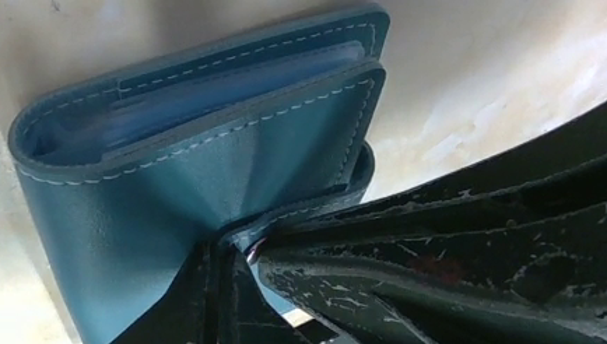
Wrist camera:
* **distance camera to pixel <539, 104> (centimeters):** 22
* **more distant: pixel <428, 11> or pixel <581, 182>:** pixel <428, 11>
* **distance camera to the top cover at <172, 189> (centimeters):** 11
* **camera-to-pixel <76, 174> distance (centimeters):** 10
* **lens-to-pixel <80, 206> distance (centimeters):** 10
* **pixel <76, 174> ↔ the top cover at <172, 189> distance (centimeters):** 2
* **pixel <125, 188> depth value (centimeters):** 10
